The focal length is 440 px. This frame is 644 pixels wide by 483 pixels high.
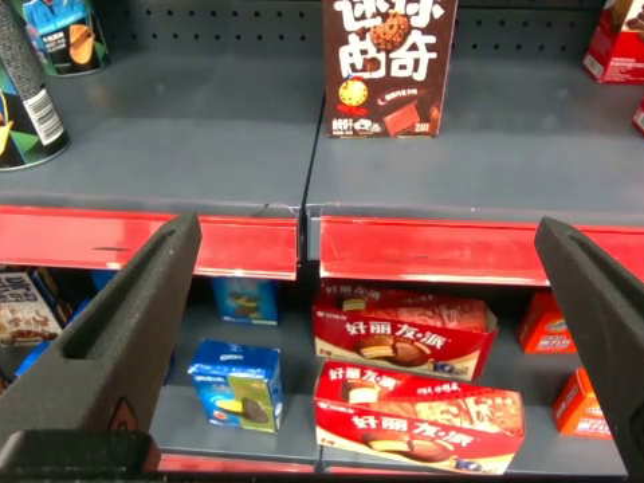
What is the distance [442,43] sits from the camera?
0.939ft

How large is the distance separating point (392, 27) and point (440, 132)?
92 mm

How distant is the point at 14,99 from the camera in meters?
0.297

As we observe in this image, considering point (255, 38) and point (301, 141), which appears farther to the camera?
point (255, 38)

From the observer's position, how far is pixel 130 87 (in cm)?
42.0

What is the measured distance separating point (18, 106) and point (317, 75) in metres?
0.254

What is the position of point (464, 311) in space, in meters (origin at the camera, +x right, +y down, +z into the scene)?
(0.189, 0.093, 0.572)

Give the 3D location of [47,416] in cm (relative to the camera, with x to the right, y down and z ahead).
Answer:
(-4.0, 2.6, 6.5)

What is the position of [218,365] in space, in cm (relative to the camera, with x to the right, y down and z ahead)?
(-11.6, 13.9, 49.7)

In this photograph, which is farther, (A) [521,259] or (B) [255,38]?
(B) [255,38]

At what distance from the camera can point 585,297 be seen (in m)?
0.095

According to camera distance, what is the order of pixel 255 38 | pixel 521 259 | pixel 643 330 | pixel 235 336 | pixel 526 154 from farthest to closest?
pixel 235 336 → pixel 255 38 → pixel 526 154 → pixel 521 259 → pixel 643 330

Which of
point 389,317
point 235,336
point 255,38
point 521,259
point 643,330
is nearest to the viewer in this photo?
point 643,330

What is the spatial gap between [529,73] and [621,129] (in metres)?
0.119

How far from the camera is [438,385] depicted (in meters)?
0.495

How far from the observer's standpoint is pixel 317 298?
0.599 m

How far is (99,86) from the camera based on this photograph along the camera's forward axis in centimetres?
42.5

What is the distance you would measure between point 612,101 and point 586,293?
376 mm

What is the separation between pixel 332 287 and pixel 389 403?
0.181m

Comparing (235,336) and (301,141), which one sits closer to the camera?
(301,141)

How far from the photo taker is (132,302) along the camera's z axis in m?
0.090

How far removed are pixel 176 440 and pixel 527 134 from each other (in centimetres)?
53.8

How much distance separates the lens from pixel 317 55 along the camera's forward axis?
1.556 ft
